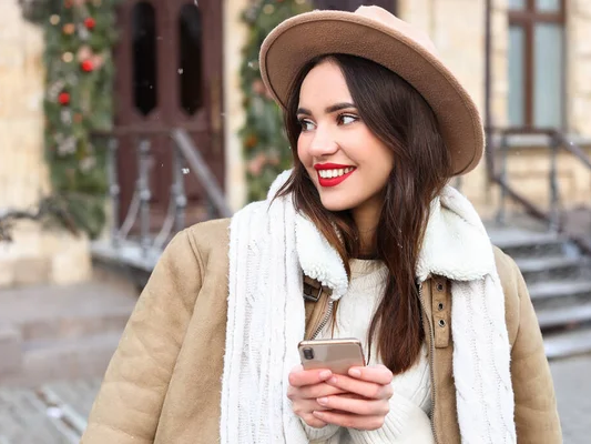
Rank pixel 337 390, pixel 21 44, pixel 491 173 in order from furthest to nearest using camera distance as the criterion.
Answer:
pixel 491 173
pixel 21 44
pixel 337 390

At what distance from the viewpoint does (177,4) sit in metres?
7.70

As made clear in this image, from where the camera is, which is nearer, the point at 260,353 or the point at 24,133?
the point at 260,353

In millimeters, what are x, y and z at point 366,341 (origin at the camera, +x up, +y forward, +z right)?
(-254, 1872, 151)

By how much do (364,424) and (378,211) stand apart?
494 mm

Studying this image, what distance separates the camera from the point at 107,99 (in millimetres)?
7056

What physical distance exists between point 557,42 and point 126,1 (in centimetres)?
512

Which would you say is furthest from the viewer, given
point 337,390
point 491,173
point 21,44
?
point 491,173

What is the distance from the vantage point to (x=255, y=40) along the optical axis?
25.4 feet

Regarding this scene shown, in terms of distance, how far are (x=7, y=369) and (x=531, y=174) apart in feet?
19.6

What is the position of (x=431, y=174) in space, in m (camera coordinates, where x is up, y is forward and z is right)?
(0.10, 1.89, 0.29)

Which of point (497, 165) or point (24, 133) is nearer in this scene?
point (24, 133)

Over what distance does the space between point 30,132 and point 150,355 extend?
5.51 metres

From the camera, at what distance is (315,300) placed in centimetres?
185

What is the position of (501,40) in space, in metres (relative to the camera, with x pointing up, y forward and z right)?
(1.91, 9.22, 2.17)

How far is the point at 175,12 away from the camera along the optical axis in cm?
769

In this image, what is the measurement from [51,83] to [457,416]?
567cm

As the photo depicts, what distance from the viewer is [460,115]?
6.24ft

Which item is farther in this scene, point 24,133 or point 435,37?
point 435,37

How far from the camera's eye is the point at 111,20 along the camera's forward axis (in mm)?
7063

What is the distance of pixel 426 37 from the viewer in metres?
1.88

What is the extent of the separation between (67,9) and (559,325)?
4612 mm

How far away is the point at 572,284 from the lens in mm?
7491
